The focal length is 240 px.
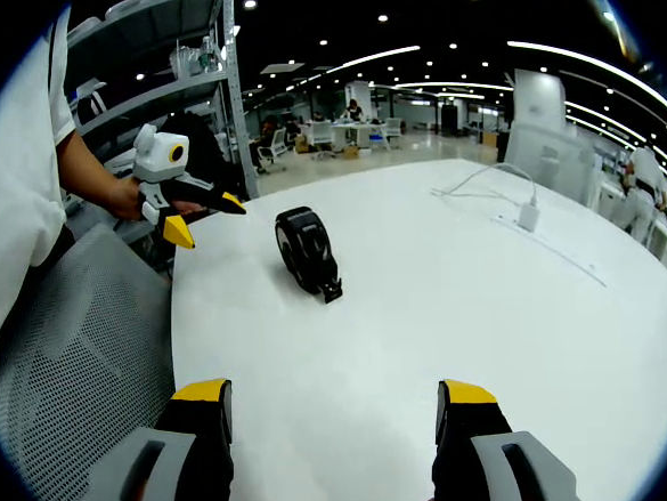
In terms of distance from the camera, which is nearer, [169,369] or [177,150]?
[169,369]

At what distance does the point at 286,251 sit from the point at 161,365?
0.703 feet

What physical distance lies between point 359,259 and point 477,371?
0.652ft

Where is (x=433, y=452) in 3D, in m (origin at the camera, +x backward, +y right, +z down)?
(-0.113, 0.070, 0.139)

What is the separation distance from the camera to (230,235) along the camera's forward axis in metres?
0.432

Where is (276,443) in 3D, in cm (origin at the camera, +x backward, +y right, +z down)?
(-13.1, -4.2, 13.9)

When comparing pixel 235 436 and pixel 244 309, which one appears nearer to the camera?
pixel 235 436

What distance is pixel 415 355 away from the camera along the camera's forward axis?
18.8 centimetres

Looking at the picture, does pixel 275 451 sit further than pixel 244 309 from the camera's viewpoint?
No

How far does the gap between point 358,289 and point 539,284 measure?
0.816ft

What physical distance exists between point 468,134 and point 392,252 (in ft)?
19.565

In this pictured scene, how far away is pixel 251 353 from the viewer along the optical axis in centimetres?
20.2

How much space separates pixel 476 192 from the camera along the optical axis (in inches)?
19.93

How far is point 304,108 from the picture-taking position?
5179 mm

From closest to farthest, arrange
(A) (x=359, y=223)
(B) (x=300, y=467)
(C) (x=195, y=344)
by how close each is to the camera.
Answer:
(B) (x=300, y=467) < (C) (x=195, y=344) < (A) (x=359, y=223)

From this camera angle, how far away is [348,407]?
6.08 inches

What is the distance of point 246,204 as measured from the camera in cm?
58.4

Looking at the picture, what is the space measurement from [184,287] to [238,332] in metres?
0.152

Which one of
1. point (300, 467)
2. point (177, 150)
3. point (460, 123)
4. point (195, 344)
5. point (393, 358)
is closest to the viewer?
point (300, 467)

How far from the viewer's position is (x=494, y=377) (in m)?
0.153

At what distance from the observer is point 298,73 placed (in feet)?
15.031

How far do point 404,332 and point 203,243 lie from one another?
0.394 meters

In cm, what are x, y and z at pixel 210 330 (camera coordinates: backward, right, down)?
(-23.0, -13.5, 8.6)
